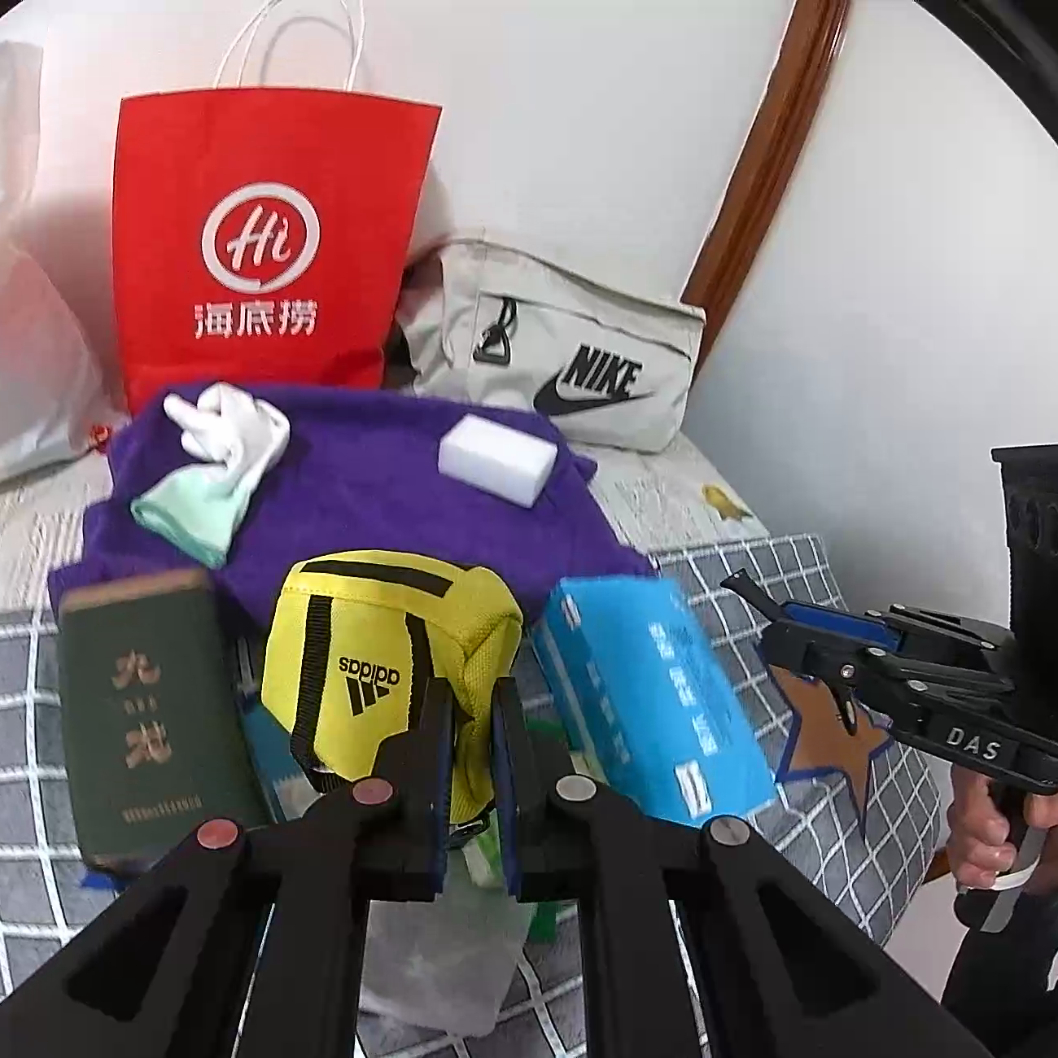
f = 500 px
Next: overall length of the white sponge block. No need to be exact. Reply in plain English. It's about 9 centimetres long.
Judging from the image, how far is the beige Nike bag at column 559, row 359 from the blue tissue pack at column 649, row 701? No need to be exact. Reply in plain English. Roughly 32 centimetres.
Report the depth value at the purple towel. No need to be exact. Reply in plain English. Estimated at 36 centimetres.
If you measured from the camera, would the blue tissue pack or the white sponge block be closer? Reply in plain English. The closer one is the blue tissue pack.
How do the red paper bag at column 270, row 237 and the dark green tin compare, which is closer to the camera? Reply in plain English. The dark green tin, by the look of it.
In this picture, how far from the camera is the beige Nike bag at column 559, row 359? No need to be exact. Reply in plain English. The depth is 42 centimetres.
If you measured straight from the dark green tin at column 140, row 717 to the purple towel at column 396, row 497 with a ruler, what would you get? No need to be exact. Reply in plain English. It's about 24 centimetres.
